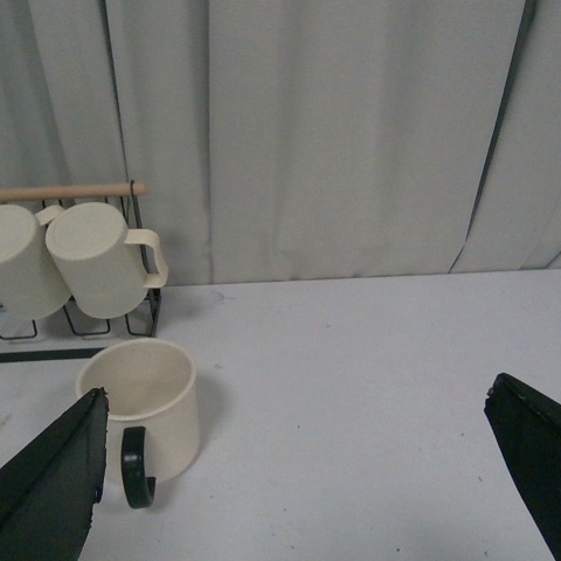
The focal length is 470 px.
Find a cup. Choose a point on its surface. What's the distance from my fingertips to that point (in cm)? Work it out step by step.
Where the fingertips would meet: pixel (277, 390), depth ≈ 10.0 cm
Cup: pixel (145, 374), depth ≈ 42.6 cm
Forward = object depth − fingertip depth = 42.6 − 10.0 = 32.6 cm
Right of the fingertips ≈ -9.5 cm
Down from the fingertips ≈ 5.8 cm
Total distance = √(forward² + right² + down²) = √(32.6² + (-9.5)² + 5.8²) = 34.4 cm
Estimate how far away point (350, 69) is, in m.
0.480
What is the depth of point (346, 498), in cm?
36.4
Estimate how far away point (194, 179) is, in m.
0.549
